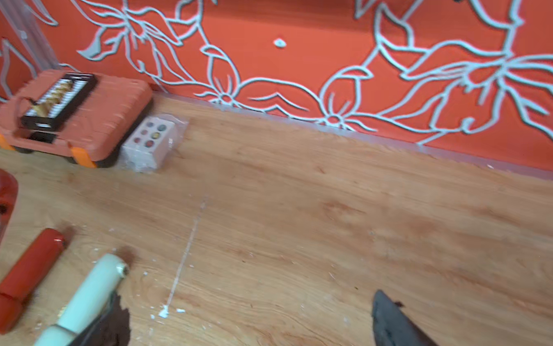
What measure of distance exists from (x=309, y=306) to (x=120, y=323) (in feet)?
0.996

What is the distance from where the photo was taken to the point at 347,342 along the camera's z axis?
0.336 m

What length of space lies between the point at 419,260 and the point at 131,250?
0.403 metres

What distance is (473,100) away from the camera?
0.470m

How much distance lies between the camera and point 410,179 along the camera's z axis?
0.482 metres

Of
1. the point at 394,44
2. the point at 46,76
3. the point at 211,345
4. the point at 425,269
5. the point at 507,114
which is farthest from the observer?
the point at 46,76

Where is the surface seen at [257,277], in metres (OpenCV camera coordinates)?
(-0.028, 0.130, 0.375)

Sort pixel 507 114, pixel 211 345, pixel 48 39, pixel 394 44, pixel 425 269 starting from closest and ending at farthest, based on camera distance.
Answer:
pixel 211 345
pixel 425 269
pixel 394 44
pixel 507 114
pixel 48 39

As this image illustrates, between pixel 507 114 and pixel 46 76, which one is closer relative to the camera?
pixel 507 114

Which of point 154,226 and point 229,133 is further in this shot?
point 229,133

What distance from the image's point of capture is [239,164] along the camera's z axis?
493 mm

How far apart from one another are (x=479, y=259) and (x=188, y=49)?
58.9 centimetres

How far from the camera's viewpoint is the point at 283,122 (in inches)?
22.16

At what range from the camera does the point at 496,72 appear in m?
0.433

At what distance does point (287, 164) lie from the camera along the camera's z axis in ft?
1.627

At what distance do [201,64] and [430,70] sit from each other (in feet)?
1.381

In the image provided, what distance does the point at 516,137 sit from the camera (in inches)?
19.36

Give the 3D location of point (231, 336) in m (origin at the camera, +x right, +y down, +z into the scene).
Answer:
(-0.056, 0.180, 0.332)

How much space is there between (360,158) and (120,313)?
469 millimetres

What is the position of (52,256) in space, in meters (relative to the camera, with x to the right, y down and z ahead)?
(-0.316, 0.110, 0.362)

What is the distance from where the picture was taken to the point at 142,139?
0.468 m

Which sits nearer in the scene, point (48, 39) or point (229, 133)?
point (229, 133)

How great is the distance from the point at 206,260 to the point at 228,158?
0.182 metres
